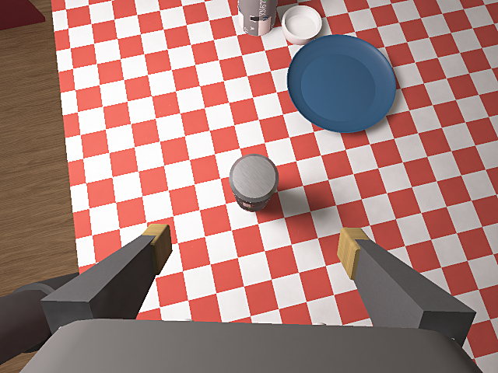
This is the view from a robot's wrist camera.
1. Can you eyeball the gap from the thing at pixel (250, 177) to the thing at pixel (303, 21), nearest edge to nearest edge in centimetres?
25.4 cm
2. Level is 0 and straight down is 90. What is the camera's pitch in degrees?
79°
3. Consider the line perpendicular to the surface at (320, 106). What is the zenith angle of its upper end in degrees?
0°
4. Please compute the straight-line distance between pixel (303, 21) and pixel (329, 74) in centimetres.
11.4 cm
